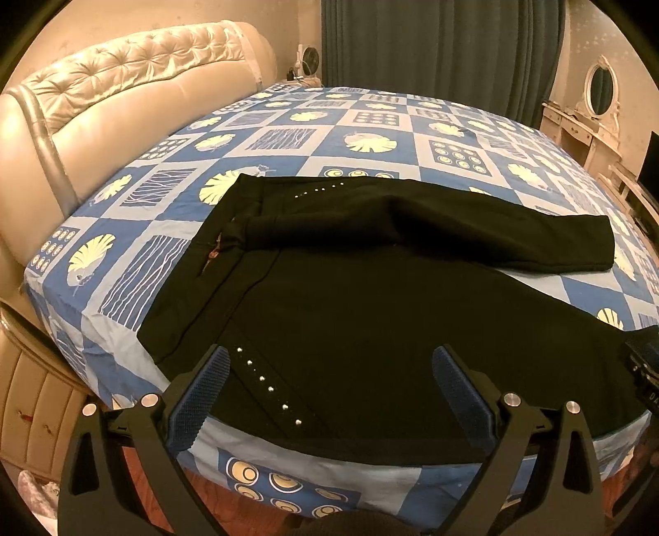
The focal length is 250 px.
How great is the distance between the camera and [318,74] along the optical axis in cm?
216.7

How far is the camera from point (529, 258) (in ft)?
0.861

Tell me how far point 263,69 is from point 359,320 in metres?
1.670

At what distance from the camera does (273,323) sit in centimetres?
22.0

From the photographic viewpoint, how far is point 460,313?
0.221 meters

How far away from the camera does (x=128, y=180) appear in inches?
19.67

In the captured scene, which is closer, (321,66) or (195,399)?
(195,399)

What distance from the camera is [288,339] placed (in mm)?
209

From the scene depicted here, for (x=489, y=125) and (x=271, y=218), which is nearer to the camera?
(x=271, y=218)

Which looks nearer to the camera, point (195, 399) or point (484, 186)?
point (195, 399)

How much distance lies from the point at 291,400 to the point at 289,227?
18.3 centimetres

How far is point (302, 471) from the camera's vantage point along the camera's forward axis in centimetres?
15.9

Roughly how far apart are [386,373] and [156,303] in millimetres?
242

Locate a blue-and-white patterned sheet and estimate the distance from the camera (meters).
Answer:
(363, 136), 0.569 meters

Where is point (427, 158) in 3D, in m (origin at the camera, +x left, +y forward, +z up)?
(-0.213, 0.482, 0.254)

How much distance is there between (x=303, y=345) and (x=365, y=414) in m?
0.077

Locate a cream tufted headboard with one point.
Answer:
[124,83]

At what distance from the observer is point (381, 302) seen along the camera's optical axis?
0.233 metres

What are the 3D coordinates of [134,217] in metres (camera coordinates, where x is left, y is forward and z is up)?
(0.387, 0.378, 0.113)
